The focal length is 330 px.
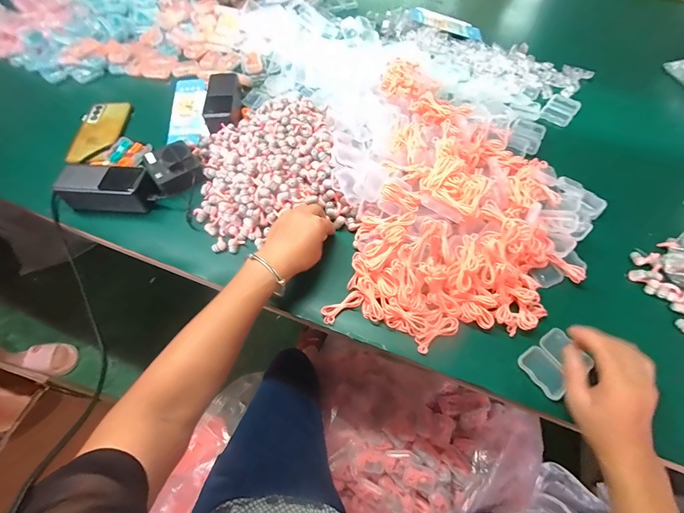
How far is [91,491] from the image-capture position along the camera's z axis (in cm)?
22.2

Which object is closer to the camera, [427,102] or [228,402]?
[427,102]

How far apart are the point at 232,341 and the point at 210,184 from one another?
27.3 centimetres

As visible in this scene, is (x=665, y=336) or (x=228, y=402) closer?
(x=665, y=336)

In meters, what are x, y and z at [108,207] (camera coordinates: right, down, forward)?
(-0.362, -0.076, 0.504)

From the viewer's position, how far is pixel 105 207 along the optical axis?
503mm

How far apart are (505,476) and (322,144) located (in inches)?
24.05

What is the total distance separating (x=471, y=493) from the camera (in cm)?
49.1

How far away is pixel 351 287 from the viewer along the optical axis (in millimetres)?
434

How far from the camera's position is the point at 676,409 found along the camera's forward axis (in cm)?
38.8

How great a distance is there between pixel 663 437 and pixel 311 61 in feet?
2.649

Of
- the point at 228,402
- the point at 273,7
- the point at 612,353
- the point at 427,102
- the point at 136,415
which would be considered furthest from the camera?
the point at 228,402

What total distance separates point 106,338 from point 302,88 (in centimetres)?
107.1

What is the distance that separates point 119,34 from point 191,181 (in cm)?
44.8

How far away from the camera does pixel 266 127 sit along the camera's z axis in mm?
523

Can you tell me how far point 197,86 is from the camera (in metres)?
0.638

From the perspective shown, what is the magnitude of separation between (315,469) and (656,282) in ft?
1.864

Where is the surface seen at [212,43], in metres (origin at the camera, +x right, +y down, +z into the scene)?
(-0.280, -0.461, 0.704)

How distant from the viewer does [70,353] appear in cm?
110.9

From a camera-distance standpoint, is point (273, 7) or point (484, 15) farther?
point (484, 15)

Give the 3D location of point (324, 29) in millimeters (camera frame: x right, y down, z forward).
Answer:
(-42, -532, 765)

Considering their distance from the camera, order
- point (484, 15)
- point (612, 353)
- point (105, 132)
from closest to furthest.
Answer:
point (612, 353), point (105, 132), point (484, 15)

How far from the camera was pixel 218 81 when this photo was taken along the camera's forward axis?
0.598m
